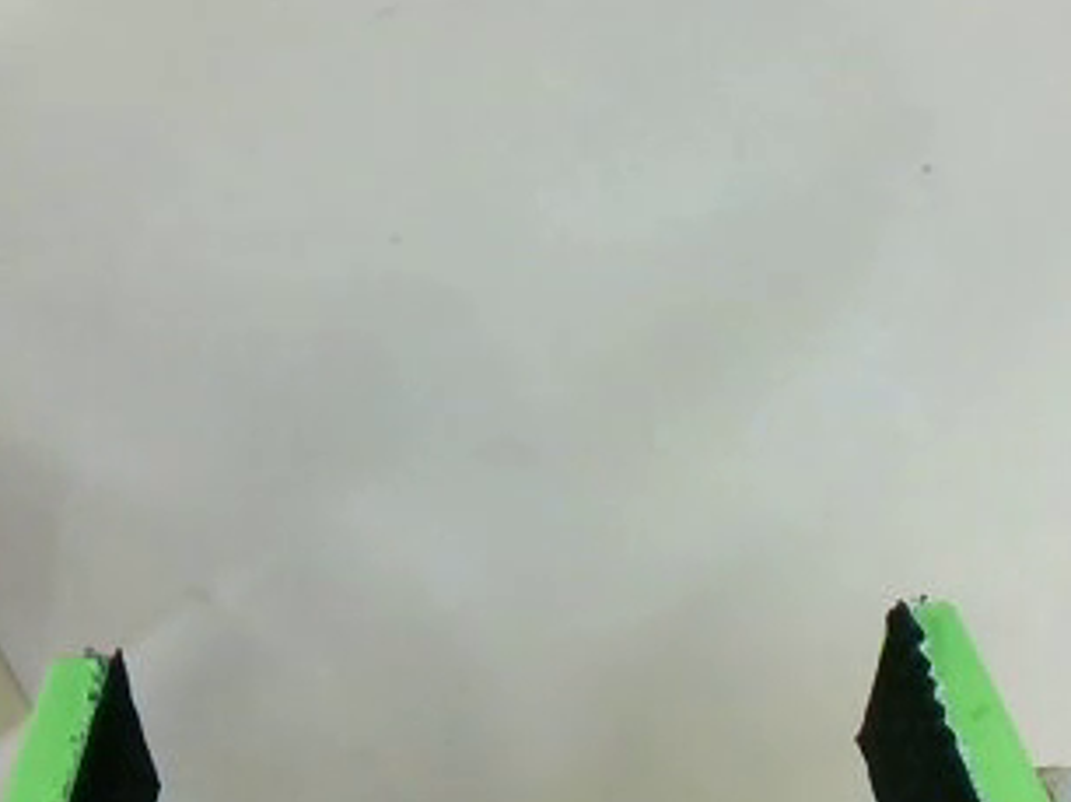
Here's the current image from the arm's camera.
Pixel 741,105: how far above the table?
0mm
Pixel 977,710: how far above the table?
116mm
